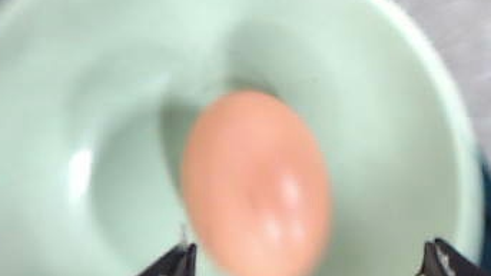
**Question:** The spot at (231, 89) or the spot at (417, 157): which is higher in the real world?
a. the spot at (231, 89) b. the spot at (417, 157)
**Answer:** b

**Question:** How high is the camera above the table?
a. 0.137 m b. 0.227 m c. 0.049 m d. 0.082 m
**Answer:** b

